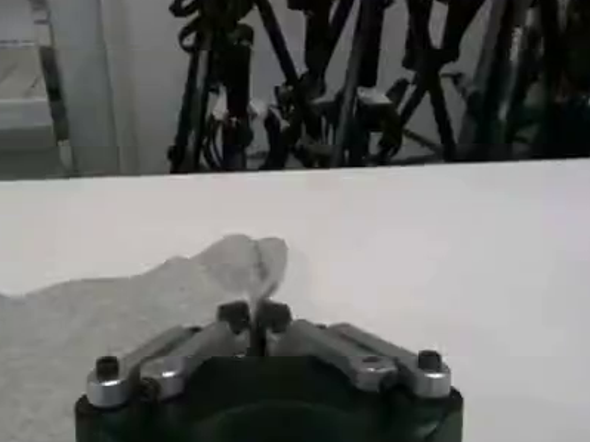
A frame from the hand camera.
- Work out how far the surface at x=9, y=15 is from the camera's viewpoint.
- ~90.0 centimetres
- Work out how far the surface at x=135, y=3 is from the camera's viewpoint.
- ~109.5 centimetres
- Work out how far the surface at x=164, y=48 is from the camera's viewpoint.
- ~115.6 centimetres
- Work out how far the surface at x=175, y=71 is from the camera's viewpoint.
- ~117.2 centimetres
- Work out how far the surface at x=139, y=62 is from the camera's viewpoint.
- ~116.8 centimetres
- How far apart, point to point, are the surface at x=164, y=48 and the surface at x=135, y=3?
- ~11.9 centimetres
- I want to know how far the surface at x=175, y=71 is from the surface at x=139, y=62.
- ~9.3 centimetres
